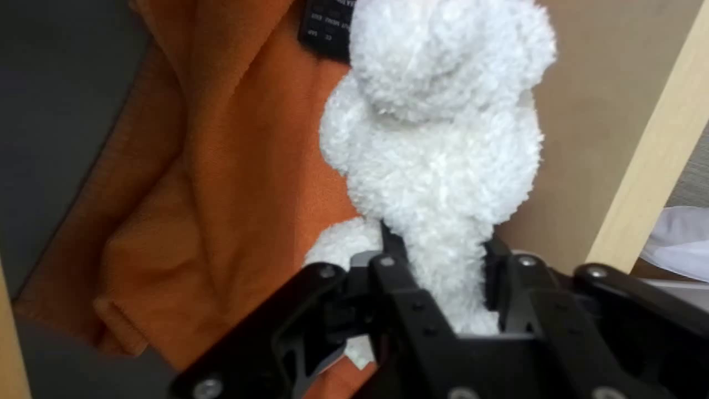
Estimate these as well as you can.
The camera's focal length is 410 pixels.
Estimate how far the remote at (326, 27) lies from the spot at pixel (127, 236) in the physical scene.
Somewhere around 24.1 cm.

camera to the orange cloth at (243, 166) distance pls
Estimated at 30.6 cm.

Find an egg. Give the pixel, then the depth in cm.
I can't see the egg here.

